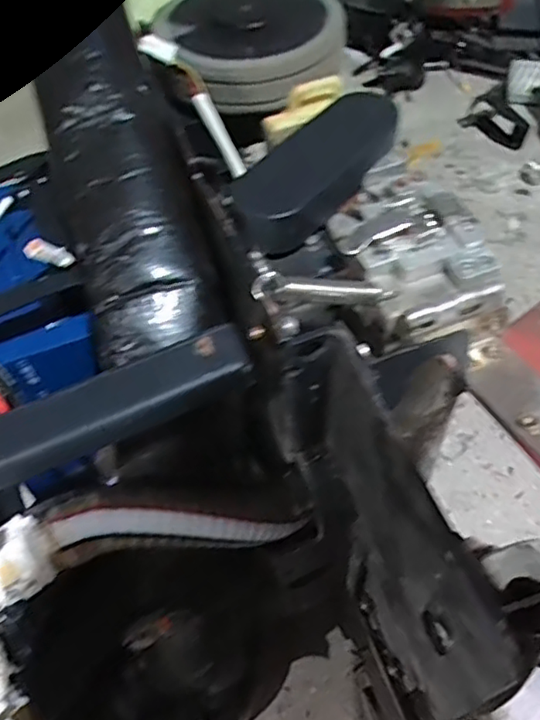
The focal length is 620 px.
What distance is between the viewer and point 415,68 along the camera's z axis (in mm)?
1042

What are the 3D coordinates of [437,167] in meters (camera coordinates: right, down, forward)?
(0.258, -0.296, 0.965)

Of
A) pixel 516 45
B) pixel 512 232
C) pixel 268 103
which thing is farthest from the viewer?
pixel 516 45

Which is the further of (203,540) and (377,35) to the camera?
(377,35)

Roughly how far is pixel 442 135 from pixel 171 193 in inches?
31.70

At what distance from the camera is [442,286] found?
1.045 feet

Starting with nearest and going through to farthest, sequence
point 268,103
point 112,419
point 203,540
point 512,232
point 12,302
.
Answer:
1. point 112,419
2. point 203,540
3. point 12,302
4. point 268,103
5. point 512,232

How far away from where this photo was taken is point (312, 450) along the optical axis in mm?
366

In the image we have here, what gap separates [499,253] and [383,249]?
60.8cm

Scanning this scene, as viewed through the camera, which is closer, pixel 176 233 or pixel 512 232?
pixel 176 233

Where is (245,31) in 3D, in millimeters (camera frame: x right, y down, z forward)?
(-18, -244, 467)

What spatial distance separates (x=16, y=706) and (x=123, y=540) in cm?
8.9

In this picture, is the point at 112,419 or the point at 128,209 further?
the point at 128,209

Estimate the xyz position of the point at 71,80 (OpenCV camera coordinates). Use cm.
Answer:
(-10.6, -14.9, 33.4)

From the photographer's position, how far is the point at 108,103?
0.335m

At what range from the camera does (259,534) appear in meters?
0.319

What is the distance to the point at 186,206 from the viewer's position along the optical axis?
34.6 centimetres

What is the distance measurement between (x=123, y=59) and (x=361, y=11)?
864mm

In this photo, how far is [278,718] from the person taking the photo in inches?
21.51

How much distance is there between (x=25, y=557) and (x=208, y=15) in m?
0.408

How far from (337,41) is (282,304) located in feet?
0.885

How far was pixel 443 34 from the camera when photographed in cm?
108.6

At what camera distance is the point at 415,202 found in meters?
0.335
